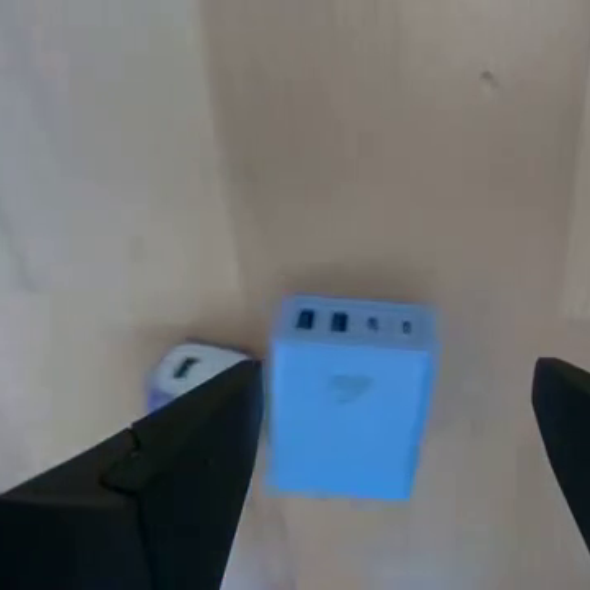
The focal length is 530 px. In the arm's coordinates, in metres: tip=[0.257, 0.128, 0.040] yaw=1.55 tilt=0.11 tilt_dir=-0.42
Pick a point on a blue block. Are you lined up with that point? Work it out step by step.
Blue block: pixel (354, 346)
Spot straight below the gripper: (399, 275)
Error right in the image: about -0.012 m
Error up in the image: about -0.008 m
Image right, in the arm's axes = (cos(yaw), sin(yaw)) = (cos(1.55), sin(1.55)) = (0.021, 1.000)
Image up, in the arm's axes = (-sin(yaw), cos(yaw)) = (-1.000, 0.021)
Move = error right * image right + error up * image up = -0.012 * (0.021, 1.000) + (-0.008) * (-1.000, 0.021) = (0.008, -0.012) m
New position = tip + move = (0.257, 0.128) + (0.008, -0.012) = (0.265, 0.116) m
Length of the move = sqrt(0.008^2 + (-0.012)^2) = 0.014 m
Lined up (within 0.02 m)? 0.014 < 0.02, so yes
